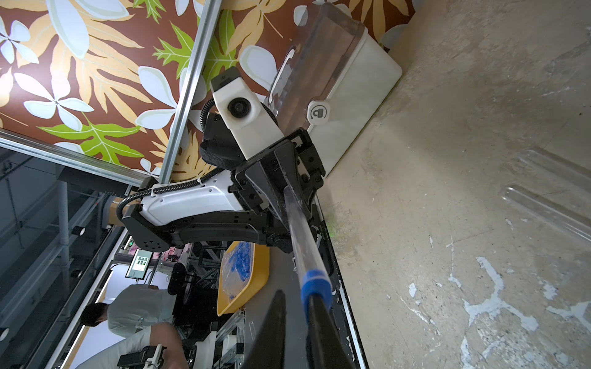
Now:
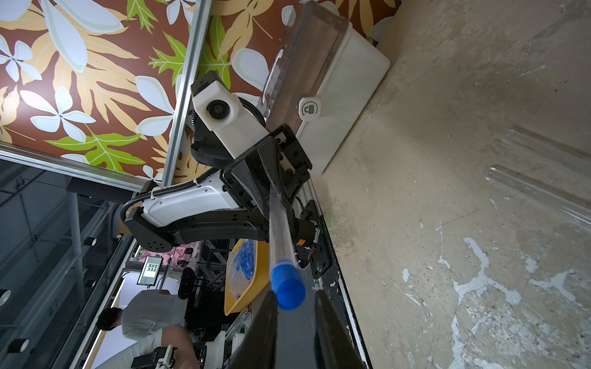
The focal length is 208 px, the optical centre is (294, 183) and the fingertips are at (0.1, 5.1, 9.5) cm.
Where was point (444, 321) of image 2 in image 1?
[453, 342]
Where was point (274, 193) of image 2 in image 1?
[291, 199]
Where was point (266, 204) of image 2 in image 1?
[284, 210]
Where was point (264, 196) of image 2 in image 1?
[281, 201]
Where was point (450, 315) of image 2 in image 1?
[459, 336]
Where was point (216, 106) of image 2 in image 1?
[238, 104]
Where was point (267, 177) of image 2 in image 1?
[285, 182]
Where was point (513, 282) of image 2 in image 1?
[529, 307]
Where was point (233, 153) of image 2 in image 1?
[246, 154]
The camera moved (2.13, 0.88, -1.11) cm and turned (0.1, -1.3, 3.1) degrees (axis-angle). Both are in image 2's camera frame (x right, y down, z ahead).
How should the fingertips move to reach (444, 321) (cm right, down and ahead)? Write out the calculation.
Same point in image 1: (453, 342)
Lens distortion: small
With the camera's turn undone = (453, 342) rotated by (-0.1, 1.3, -3.1) degrees = (469, 336)
Shift in x = 469 − 444 = 25 px
Pixels from centre = 469 − 294 = 175 px
Depth = (focal length × move right − pixels from centre × move ahead) / shift = (208 × 2.13 − 175 × (-1.11)) / 25 = (443.04 − (-194.25)) / 25 = 637.29 / 25 = 25.5 cm
Right of the camera ≈ 18.6 cm
Down from the camera ≈ 15.9 cm
Offset = (right, down, depth) − fingertips = (18.6, 15.9, 25.5) − (0.1, 5.1, 9.5) = (18.5, 10.8, 16.0) cm
Is that point where the fingertips would close? no
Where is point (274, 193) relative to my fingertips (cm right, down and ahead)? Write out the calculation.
Same point in image 1: (291, 199)
Lens distortion: small
With the camera's turn undone = (291, 199) rotated by (-0.1, 1.3, -3.1) degrees = (297, 199)
Shift in x = 297 − 274 = 23 px
Pixels from centre = 297 − 294 = 3 px
Depth = (focal length × move right − pixels from centre × move ahead) / shift = (208 × 2.13 − 3 × (-1.11)) / 23 = (443.04 − (-3.33)) / 23 = 446.37 / 23 = 19.4 cm
Right of the camera = (x − centre x) × depth / focal length = (274 − 294) × 19.4 / 208 = -1.9 cm
Down from the camera = (y − centre y) × depth / focal length = (193 − 183) × 19.4 / 208 = 0.9 cm
Offset = (right, down, depth) − fingertips = (-1.9, 0.9, 19.4) − (0.1, 5.1, 9.5) = (-2.0, -4.2, 9.9) cm
Is that point where the fingertips would close? no
